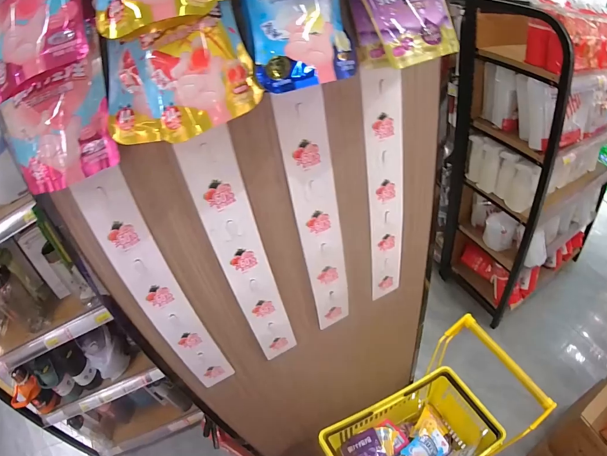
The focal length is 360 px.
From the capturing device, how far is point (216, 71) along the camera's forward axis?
27.7 centimetres

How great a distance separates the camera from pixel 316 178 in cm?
44.8

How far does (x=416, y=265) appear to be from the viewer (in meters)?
0.655

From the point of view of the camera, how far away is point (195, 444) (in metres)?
1.262

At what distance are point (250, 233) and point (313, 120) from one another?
0.158 meters

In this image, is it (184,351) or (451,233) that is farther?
(451,233)

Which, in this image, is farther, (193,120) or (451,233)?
(451,233)

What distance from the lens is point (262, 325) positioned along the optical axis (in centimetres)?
55.0

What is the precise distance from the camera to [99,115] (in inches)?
11.05

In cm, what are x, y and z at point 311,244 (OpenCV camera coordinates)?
(1.1, 2.3, 50.1)

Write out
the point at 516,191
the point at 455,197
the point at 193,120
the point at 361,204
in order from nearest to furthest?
the point at 193,120
the point at 361,204
the point at 516,191
the point at 455,197

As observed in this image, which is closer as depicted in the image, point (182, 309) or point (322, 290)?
point (182, 309)

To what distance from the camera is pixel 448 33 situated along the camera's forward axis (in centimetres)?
32.7

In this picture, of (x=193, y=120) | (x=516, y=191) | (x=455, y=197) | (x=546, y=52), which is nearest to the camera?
(x=193, y=120)

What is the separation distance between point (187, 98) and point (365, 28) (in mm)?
201

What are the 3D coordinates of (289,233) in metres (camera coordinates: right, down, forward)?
(-0.019, 0.008, 0.478)

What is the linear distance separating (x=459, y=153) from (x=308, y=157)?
3.523ft

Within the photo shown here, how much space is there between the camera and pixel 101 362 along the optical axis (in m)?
0.995

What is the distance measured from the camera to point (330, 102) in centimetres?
41.1

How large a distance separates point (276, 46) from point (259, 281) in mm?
317

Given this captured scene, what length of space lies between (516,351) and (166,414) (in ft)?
5.782

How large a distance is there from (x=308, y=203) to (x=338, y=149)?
80 millimetres

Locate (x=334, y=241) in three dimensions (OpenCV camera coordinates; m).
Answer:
(0.044, 0.019, 0.514)
